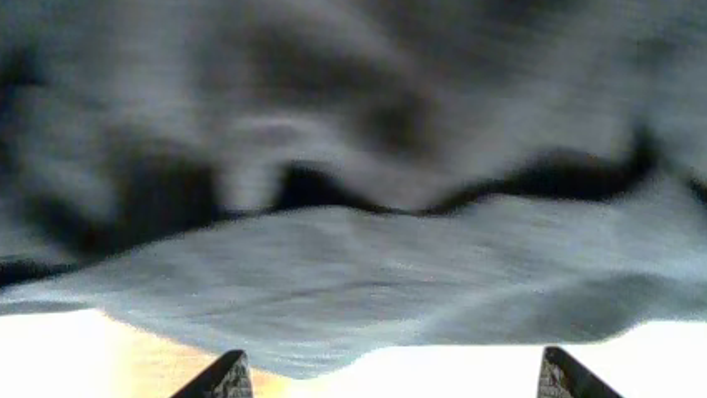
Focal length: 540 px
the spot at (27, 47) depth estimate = 12 centimetres
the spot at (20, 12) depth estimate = 11 centimetres
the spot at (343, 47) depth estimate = 12 centimetres
